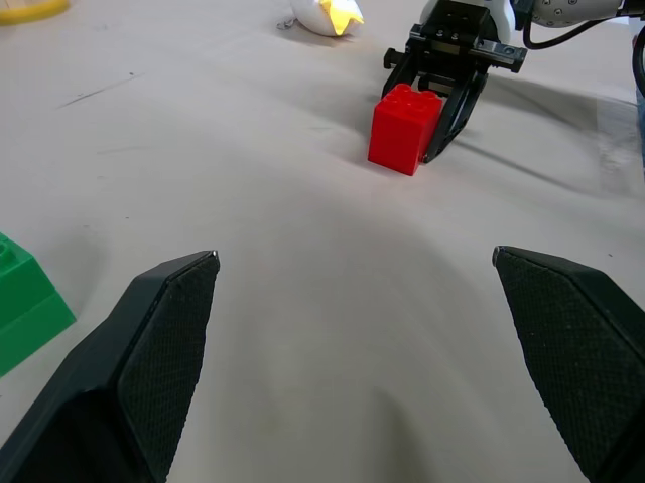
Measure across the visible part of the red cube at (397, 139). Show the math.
Actual size ≈ 4.7 cm
Opposite edges: (387, 167), (415, 91)
Size in the image = √((415 − 387)² + (167 − 91)²) = 81 px
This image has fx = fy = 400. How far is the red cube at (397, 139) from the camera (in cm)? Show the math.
Distance = focal length × actual size / size in the image = 400 × 4.7 / 81 = 23.2 cm
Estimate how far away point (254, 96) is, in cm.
32.0
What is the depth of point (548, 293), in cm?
7.9
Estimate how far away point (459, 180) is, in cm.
24.1
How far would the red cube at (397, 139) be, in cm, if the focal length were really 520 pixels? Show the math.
Distance = focal length × actual size / size in the image = 520 × 4.7 / 81 = 30.2 cm
